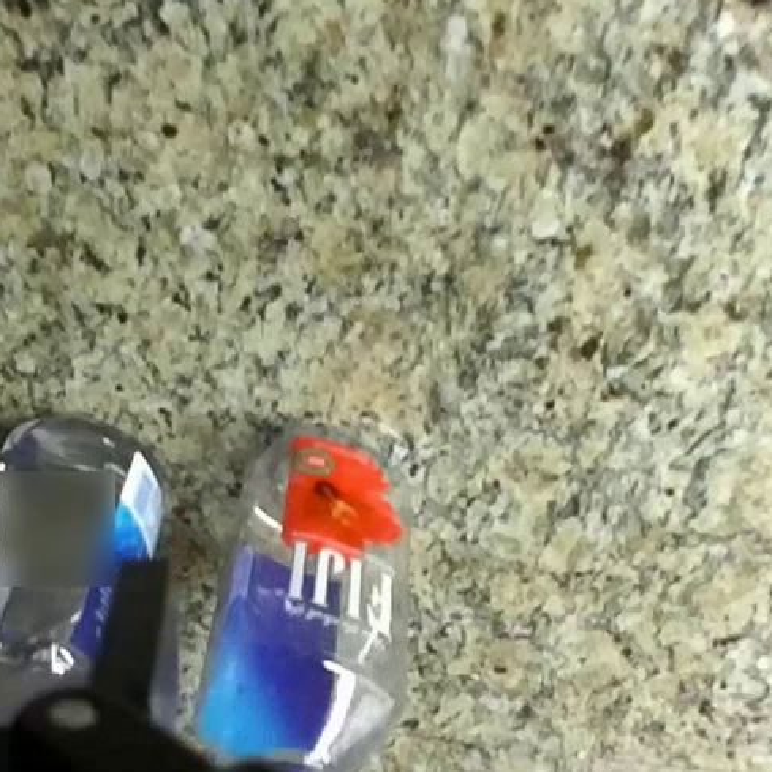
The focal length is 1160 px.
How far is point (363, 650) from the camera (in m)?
0.389
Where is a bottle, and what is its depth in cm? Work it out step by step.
Pixel: (306, 666)
Edges: (220, 590), (405, 631)
Apparent size = √((405 − 220)² + (631 − 590)²) = 189 px
Actual size ≈ 6.8 cm
Depth = focal length × actual size ÷ apparent size = 1160 × 6.8 ÷ 189 = 41.7 cm
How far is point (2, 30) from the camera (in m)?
0.376
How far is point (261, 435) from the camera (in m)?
0.471
